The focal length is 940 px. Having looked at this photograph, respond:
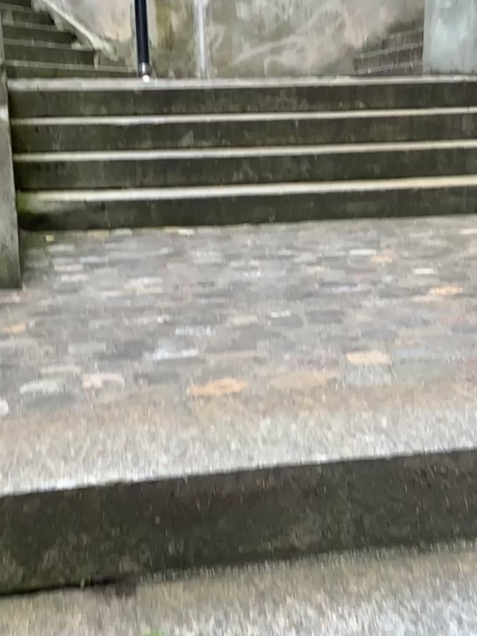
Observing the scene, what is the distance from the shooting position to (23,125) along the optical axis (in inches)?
183

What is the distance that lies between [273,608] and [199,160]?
3.39 m

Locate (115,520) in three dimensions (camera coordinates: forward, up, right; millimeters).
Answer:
(1406, -302, -183)

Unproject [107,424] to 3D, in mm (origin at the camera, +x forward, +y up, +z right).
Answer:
(1675, -189, -234)

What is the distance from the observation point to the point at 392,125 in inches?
195

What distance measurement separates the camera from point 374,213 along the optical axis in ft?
14.0

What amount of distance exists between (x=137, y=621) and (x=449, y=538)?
518 millimetres

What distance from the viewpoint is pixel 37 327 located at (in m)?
2.39

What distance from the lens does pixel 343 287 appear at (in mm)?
2830

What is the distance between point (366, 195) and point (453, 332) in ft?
7.28

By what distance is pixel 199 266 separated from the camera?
3.26 metres

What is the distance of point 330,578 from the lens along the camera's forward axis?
1.45m

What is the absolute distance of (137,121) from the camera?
4.77 m

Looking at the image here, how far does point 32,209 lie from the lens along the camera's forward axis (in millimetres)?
4138

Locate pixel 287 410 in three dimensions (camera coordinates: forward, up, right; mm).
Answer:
(1717, -169, 89)
